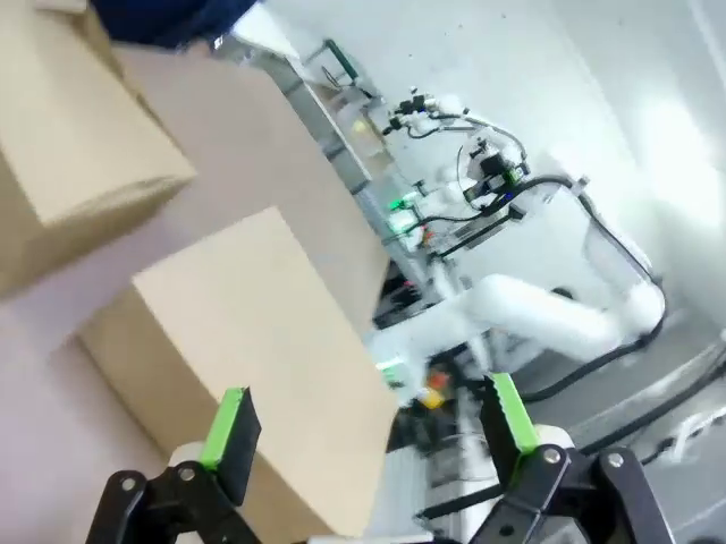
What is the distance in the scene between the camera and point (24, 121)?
0.564ft

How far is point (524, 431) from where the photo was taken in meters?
0.10

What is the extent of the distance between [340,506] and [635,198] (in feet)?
11.95

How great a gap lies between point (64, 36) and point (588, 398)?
445.5cm

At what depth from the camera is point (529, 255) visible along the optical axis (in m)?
3.36

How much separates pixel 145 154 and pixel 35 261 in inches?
4.66

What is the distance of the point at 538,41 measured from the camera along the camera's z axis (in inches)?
106.17

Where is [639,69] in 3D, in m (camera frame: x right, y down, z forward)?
(1.785, -1.347, 1.981)

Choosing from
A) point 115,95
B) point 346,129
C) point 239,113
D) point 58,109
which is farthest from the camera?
point 346,129

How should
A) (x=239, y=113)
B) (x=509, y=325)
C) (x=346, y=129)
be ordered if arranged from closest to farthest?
1. (x=239, y=113)
2. (x=509, y=325)
3. (x=346, y=129)

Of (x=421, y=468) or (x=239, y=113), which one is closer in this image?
(x=239, y=113)

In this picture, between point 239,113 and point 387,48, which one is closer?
point 239,113

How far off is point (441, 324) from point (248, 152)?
0.55m

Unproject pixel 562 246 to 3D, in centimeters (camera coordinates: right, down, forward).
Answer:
(172.6, -27.3, 327.5)

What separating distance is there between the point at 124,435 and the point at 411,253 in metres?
1.84

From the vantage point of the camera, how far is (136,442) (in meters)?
0.24

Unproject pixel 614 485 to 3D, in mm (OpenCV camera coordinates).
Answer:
(59, 49, 75)

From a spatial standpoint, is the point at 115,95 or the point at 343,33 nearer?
the point at 115,95

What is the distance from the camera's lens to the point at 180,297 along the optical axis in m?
0.23

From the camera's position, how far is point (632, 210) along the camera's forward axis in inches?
116.41

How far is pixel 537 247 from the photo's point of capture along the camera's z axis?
3.32m

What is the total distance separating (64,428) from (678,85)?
275.7cm

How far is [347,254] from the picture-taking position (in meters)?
0.81
